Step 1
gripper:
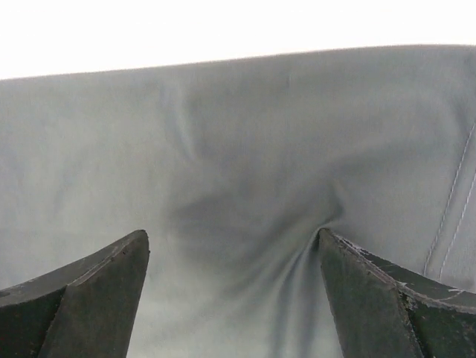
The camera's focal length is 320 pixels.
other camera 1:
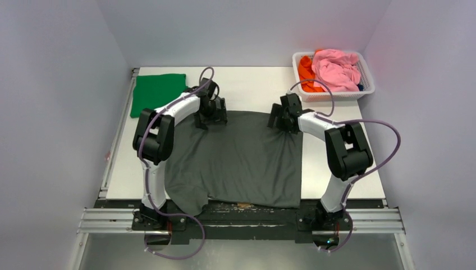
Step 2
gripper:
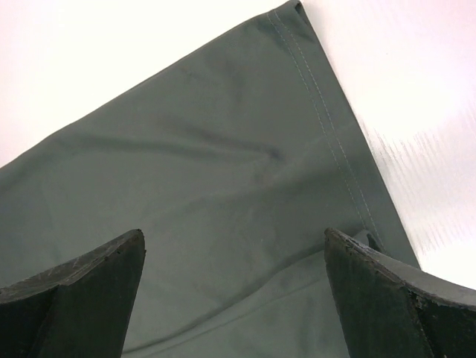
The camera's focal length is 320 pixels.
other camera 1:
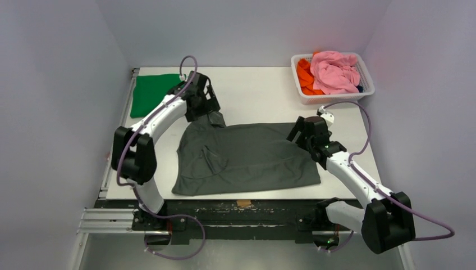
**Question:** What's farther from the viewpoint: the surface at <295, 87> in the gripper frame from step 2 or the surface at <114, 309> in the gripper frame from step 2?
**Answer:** the surface at <295, 87> in the gripper frame from step 2

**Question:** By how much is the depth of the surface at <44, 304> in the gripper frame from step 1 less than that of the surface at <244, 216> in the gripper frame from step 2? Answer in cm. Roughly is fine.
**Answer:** 17 centimetres

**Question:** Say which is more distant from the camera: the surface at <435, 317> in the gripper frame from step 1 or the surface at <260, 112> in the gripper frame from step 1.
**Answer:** the surface at <260, 112> in the gripper frame from step 1

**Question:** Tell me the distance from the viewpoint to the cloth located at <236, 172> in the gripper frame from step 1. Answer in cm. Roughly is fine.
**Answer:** ~15 centimetres

